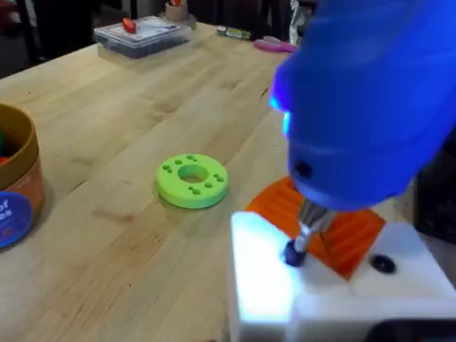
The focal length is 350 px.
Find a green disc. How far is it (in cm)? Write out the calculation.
Location: (192, 176)
Edge pixels: (157, 181), (228, 181)
Span in pixels = 228 − 157 = 71 px
Actual span ≈ 8.5 cm
Distance from the camera = focal length × actual span / span in pixels = 350 × 8.5 / 71 = 41.9 cm
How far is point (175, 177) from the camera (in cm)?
41.3
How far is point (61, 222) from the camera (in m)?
0.368
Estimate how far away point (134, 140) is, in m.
0.505
